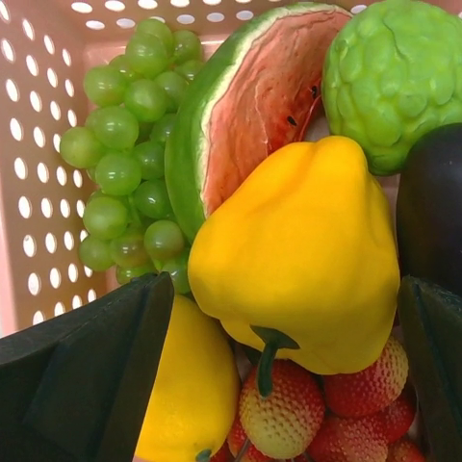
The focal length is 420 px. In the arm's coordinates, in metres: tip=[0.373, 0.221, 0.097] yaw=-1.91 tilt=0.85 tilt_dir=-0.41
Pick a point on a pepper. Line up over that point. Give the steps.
Pepper: pixel (293, 267)
Where the gripper would land: (282, 281)
Error right in the image ≈ 0.001 m
Error up in the image ≈ 0.008 m
Image right, in the arm's axes = (cos(yaw), sin(yaw)) = (cos(-1.91), sin(-1.91)) = (-0.333, -0.943)
Image up, in the arm's axes = (-sin(yaw), cos(yaw)) = (0.943, -0.333)
Move = error right × image right + error up × image up = 0.001 × (-0.333, -0.943) + 0.008 × (0.943, -0.333) = (0.007, -0.004) m
Target = tip + move = (0.373, 0.221) + (0.007, -0.004) = (0.380, 0.217) m
Distance to move = √(0.007² + (-0.004)²) = 0.008 m
Lined up before moving (within 0.02 m)? 0.008 < 0.02, so yes
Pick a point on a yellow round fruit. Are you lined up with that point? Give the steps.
Yellow round fruit: pixel (196, 387)
Where the gripper would land: (282, 281)
Error right in the image ≈ -0.032 m
Error up in the image ≈ -0.043 m
Image right, in the arm's axes = (cos(yaw), sin(yaw)) = (cos(-1.91), sin(-1.91)) = (-0.333, -0.943)
Image up, in the arm's axes = (-sin(yaw), cos(yaw)) = (0.943, -0.333)
Move = error right × image right + error up × image up = -0.032 × (-0.333, -0.943) + (-0.043) × (0.943, -0.333) = (-0.030, 0.044) m
Target = tip + move = (0.373, 0.221) + (-0.030, 0.044) = (0.343, 0.265) m
Distance to move = √((-0.030)² + 0.044²) = 0.053 m
Lined up (within 0.02 m)? 0.053 ≥ 0.02, so no
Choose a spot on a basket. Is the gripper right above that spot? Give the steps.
Basket: pixel (38, 40)
Where the gripper would land: (282, 281)
Error right in the image ≈ -0.102 m
Error up in the image ≈ 0.099 m
Image right, in the arm's axes = (cos(yaw), sin(yaw)) = (cos(-1.91), sin(-1.91)) = (-0.333, -0.943)
Image up, in the arm's axes = (-sin(yaw), cos(yaw)) = (0.943, -0.333)
Move = error right × image right + error up × image up = -0.102 × (-0.333, -0.943) + 0.099 × (0.943, -0.333) = (0.127, 0.063) m
Target = tip + move = (0.373, 0.221) + (0.127, 0.063) = (0.500, 0.284) m
Distance to move = √(0.127² + 0.063²) = 0.142 m
Lined up (within 0.02 m)? 0.142 ≥ 0.02, so no
